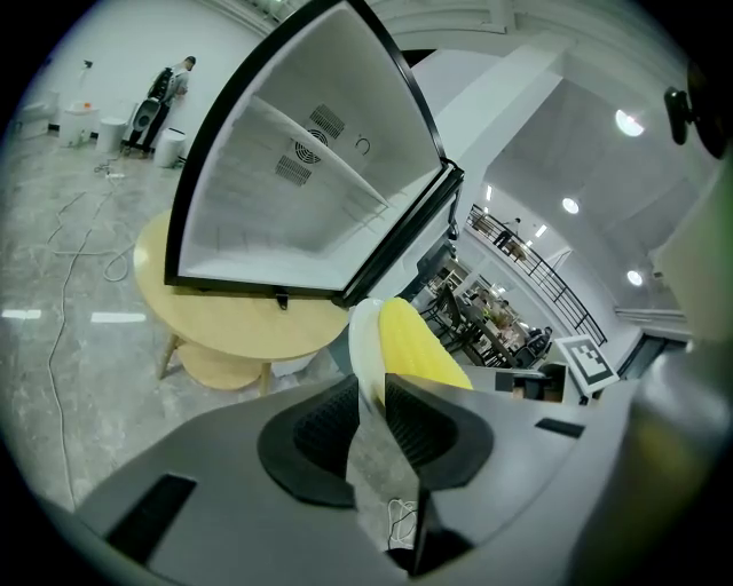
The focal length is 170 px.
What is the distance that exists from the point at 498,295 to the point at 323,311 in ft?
19.50

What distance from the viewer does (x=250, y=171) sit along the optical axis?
0.974ft

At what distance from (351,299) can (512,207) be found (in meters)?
6.57

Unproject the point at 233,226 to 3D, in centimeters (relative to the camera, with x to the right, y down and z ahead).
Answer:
(-32.6, -16.0, 33.8)

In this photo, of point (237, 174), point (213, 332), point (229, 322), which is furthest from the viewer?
point (237, 174)

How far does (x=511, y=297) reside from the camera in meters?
4.49

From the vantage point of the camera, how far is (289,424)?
5.4 centimetres

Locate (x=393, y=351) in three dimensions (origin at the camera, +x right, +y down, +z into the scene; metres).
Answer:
(0.020, 0.048, 0.134)

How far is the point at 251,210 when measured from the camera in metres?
0.36

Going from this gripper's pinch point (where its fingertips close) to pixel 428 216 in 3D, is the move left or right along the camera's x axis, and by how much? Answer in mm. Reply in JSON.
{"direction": "right", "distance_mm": 141}

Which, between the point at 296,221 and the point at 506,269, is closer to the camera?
the point at 296,221

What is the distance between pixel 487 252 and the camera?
15.784 ft

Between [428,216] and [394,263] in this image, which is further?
[394,263]

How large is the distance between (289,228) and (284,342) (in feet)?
1.12

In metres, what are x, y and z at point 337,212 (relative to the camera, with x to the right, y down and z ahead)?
(-0.099, -0.252, 0.510)

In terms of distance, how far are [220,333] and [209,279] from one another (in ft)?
0.30

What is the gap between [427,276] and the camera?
1939mm

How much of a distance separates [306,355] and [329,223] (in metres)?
0.40

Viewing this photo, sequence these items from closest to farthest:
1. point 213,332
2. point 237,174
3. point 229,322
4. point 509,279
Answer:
1. point 213,332
2. point 229,322
3. point 237,174
4. point 509,279

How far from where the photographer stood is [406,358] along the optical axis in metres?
0.13

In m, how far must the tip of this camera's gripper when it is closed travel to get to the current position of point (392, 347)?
0.03

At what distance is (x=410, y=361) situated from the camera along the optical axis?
12.7 centimetres

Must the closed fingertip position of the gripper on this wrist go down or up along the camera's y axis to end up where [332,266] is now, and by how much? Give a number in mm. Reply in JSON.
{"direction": "up", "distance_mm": 133}

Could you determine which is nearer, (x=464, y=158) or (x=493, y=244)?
(x=464, y=158)

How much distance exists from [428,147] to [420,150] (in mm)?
31

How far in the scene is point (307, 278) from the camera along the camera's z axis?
0.41 m

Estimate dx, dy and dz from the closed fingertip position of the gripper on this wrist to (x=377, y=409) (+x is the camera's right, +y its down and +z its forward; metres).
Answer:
(-0.002, 0.027, -0.005)
